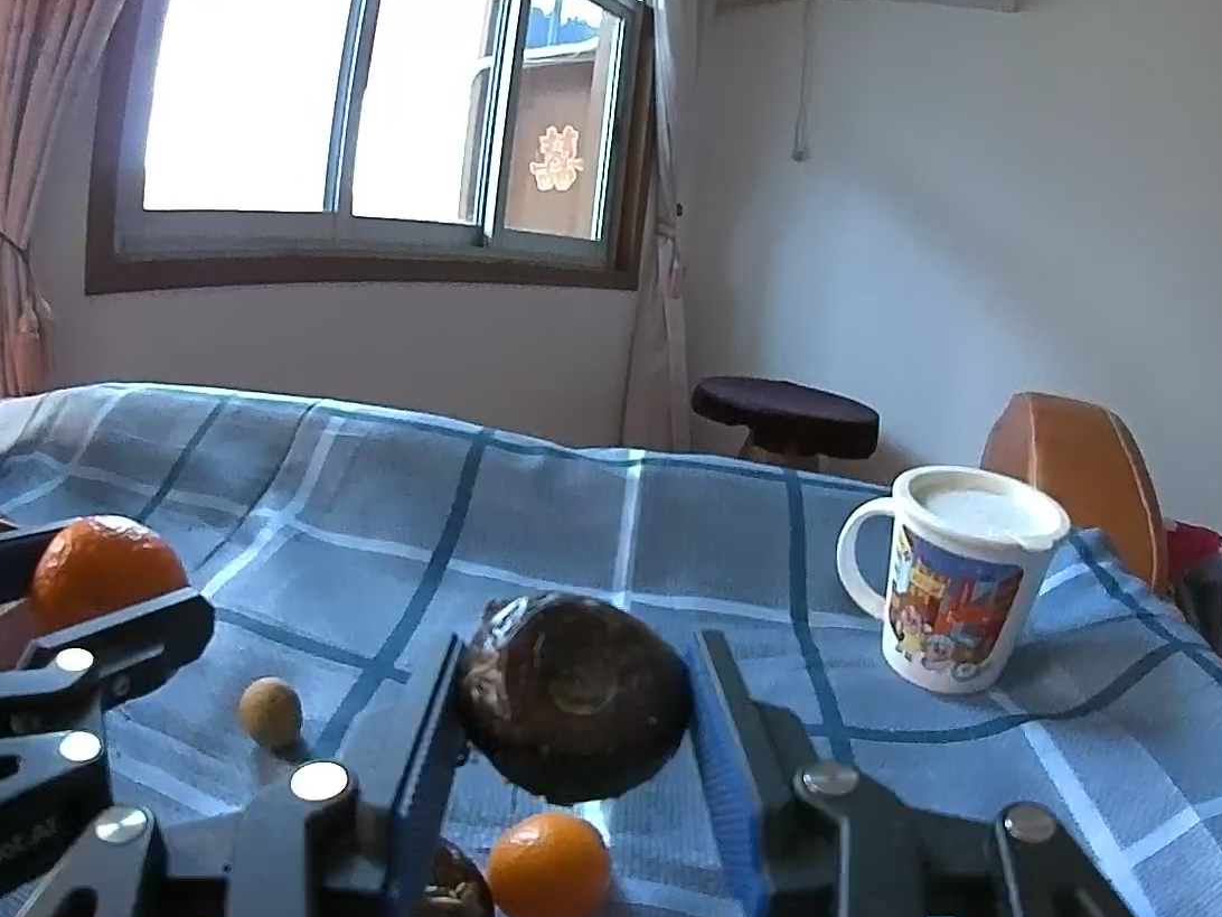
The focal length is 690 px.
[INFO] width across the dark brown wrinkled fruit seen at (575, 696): 1.5 inches
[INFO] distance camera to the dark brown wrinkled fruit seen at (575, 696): 4.1 inches
